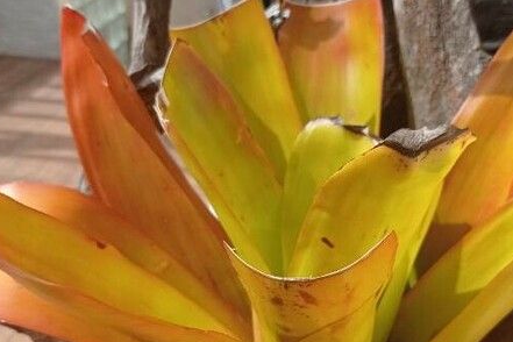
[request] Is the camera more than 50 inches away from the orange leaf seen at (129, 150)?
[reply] no
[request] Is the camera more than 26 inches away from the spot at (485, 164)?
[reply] yes
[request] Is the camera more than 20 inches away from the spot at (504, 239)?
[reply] yes
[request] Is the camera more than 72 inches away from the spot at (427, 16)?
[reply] no
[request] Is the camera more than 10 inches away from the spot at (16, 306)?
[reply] yes
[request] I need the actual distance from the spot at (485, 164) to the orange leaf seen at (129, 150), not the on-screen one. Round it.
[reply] 24 centimetres
